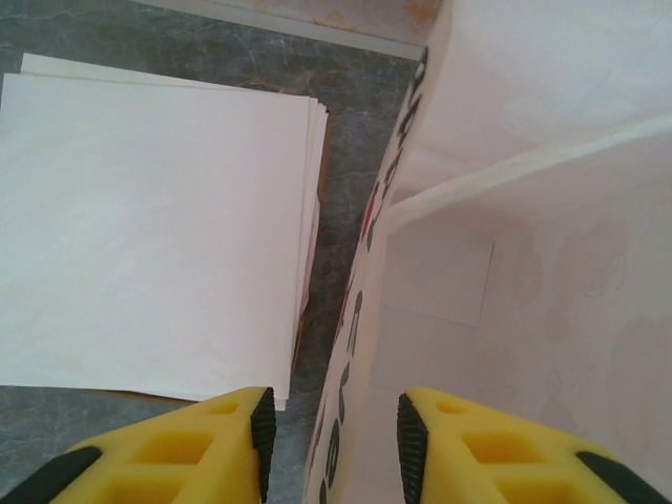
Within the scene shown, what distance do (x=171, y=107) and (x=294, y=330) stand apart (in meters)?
0.169

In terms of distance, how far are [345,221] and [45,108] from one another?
223 mm

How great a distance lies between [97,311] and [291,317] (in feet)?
0.401

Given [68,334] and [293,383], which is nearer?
[68,334]

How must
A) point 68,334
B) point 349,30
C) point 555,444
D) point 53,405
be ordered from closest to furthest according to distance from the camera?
point 555,444, point 68,334, point 53,405, point 349,30

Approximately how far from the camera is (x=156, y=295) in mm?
262

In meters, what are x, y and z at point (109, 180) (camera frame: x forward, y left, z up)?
(0.268, 0.144, 0.048)

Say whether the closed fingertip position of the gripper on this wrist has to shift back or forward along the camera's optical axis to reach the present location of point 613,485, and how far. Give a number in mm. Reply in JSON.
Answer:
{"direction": "back", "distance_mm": 39}

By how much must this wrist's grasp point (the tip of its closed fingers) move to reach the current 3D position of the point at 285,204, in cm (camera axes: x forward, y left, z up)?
(18.1, 3.2, 6.7)

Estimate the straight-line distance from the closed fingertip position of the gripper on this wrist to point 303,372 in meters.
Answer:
0.236

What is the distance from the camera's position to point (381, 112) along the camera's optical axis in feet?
1.154

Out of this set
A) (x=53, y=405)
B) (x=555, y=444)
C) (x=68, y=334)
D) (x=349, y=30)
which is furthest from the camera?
(x=349, y=30)

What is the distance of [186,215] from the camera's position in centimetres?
26.9

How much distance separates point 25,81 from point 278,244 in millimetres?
199

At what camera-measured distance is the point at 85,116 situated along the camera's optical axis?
27.1cm

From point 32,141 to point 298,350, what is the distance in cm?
23.3

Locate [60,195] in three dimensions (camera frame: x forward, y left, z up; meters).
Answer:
(0.264, 0.175, 0.037)

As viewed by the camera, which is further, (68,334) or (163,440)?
(68,334)

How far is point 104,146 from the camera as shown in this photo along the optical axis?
0.270 meters

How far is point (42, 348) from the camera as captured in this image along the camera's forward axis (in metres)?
0.254

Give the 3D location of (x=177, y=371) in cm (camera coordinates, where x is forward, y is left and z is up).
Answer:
(25.8, 9.6, -7.4)

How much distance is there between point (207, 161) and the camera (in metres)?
0.273

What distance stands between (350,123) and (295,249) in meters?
0.138

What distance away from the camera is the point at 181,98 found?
0.906 feet

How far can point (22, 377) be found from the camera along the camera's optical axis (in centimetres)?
25.2

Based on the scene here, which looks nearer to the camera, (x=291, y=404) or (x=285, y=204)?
(x=285, y=204)

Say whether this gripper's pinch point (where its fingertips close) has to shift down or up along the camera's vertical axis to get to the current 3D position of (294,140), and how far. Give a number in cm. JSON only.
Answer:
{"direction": "up", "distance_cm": 11.1}
